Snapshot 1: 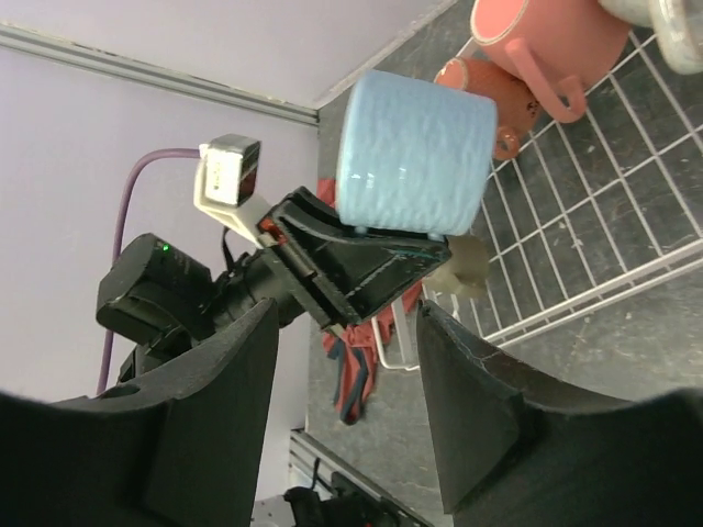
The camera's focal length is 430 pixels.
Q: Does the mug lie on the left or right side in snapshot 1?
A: right
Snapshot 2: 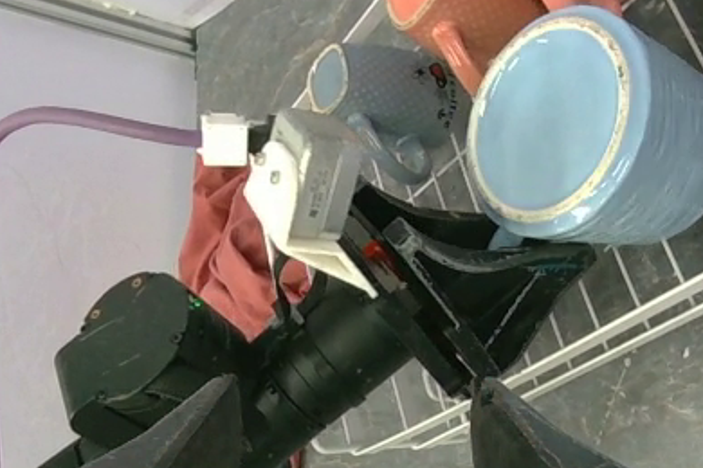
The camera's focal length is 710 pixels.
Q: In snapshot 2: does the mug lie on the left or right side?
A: right
